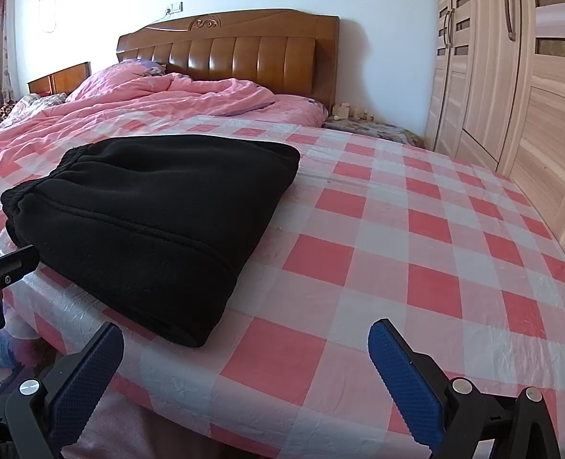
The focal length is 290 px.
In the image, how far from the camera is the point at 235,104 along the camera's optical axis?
3.906ft

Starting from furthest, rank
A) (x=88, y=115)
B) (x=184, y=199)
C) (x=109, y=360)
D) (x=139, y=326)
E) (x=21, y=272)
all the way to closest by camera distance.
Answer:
(x=88, y=115), (x=184, y=199), (x=139, y=326), (x=21, y=272), (x=109, y=360)

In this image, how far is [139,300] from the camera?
162 mm

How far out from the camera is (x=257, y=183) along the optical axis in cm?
28.0

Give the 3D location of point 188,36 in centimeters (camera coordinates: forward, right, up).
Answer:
(167.2, -60.9, 137.4)

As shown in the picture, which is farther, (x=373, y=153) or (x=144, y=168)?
(x=373, y=153)

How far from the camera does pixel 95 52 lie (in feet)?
6.631

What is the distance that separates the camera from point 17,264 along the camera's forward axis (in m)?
0.126

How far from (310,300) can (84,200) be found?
0.212m

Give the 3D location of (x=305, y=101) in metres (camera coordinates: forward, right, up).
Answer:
(1.499, 0.139, 0.692)

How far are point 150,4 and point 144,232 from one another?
2.523 metres

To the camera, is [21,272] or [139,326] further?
[139,326]

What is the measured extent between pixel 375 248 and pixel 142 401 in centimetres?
25.3

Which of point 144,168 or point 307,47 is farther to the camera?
point 307,47

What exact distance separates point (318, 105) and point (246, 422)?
160.0 centimetres

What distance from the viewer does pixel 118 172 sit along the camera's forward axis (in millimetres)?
279

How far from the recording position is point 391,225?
0.319 metres

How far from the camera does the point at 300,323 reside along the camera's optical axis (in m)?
0.207

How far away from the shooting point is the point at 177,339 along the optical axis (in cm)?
17.2

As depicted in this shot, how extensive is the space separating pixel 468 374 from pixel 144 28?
261.7 cm

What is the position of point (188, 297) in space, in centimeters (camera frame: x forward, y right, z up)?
(16.8, -5.6, -4.1)

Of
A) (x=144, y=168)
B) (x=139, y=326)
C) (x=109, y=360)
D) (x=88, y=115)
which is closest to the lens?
(x=109, y=360)

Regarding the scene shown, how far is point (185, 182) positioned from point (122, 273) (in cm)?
11.0
